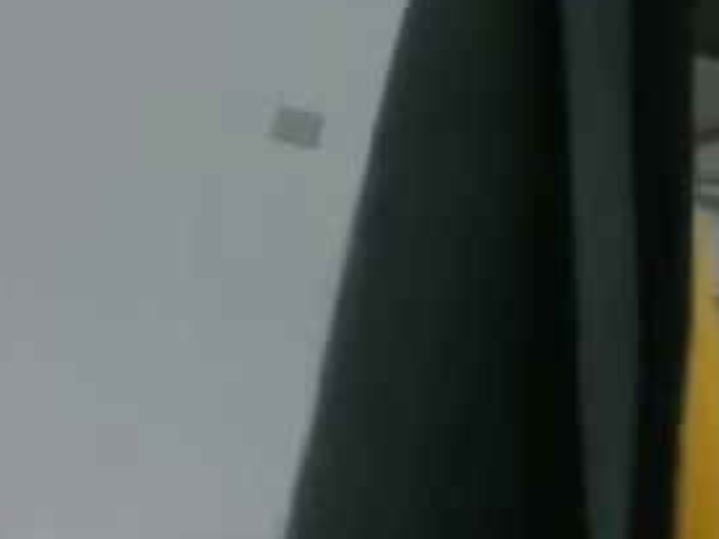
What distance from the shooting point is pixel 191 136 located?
0.873 metres

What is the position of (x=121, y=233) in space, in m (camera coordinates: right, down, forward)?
(-0.134, -0.021, 0.884)

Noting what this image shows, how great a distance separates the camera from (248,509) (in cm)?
91.2

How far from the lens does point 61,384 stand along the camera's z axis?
0.902 metres

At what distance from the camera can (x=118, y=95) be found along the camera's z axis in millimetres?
869

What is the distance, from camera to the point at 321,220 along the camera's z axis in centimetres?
87.8

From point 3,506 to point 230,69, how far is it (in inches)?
11.35

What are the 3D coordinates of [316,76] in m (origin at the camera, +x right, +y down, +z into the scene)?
(-0.023, -0.105, 0.862)

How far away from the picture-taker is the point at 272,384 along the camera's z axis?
0.897m

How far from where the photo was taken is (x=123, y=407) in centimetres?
90.4

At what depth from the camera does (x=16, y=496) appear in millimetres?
915

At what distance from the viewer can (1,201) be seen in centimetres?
88.0

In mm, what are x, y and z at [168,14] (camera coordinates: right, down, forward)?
(-104, -138, 859)

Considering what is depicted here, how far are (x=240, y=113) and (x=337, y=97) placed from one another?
5.4 centimetres
